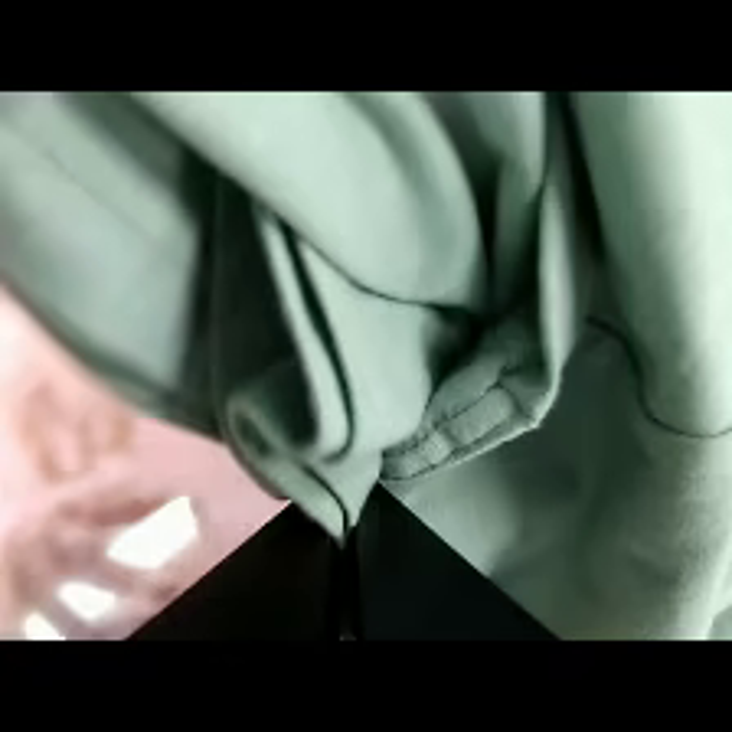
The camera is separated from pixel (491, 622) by 4.0 in.
